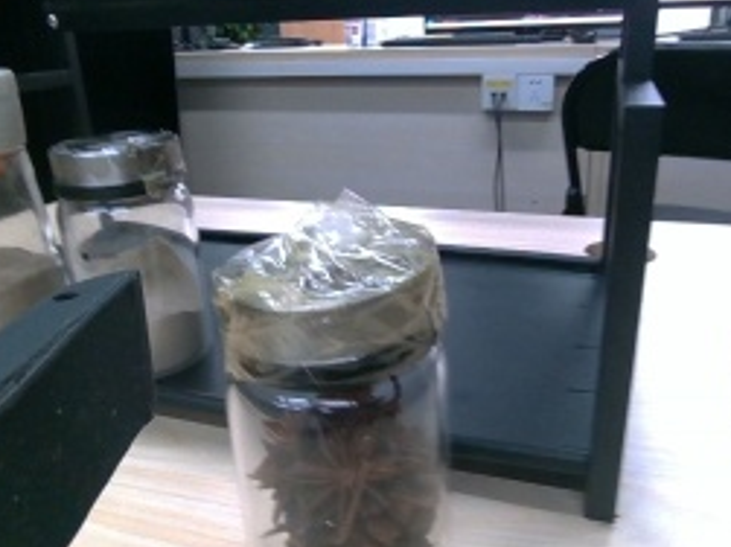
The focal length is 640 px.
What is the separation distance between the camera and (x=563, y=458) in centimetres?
24.6

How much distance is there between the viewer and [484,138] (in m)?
1.698

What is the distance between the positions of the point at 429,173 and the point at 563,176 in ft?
1.196

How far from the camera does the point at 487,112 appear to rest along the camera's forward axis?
1675 millimetres

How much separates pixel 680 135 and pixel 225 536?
39.91 inches

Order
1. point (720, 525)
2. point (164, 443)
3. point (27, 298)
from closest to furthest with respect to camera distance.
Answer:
point (720, 525)
point (164, 443)
point (27, 298)

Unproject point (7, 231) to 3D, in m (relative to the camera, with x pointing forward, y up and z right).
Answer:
(0.357, 0.024, -0.198)

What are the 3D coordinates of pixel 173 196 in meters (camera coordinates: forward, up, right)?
(0.320, 0.039, -0.096)

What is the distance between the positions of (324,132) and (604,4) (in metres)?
1.528

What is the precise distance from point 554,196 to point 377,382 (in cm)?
162.9

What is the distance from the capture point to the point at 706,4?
1682 millimetres

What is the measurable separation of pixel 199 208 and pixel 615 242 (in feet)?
1.803

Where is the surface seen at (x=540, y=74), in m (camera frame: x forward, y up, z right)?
(1.610, 0.517, 0.452)

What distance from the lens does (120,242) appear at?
314 mm

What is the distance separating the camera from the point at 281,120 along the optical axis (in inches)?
73.48

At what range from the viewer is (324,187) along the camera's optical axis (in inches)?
74.33

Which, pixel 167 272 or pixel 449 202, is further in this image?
pixel 449 202

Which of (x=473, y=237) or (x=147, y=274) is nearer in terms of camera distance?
(x=147, y=274)

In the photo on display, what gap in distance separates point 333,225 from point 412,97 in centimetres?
163.0

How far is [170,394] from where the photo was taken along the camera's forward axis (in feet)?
1.033

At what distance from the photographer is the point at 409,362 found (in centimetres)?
16.0

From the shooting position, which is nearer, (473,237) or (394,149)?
(473,237)

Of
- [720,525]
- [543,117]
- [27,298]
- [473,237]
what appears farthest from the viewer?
[543,117]
